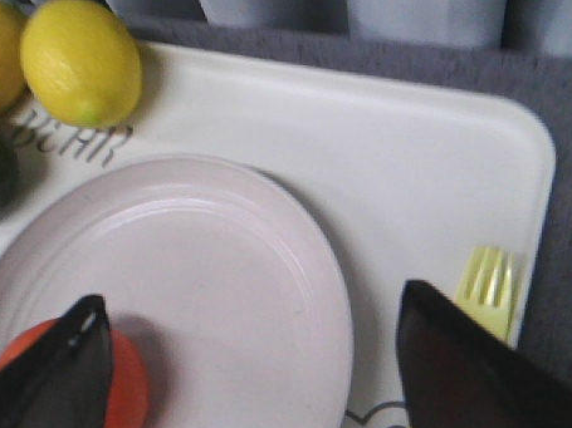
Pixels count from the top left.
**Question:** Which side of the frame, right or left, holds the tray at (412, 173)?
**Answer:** right

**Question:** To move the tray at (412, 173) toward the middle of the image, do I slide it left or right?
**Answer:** left

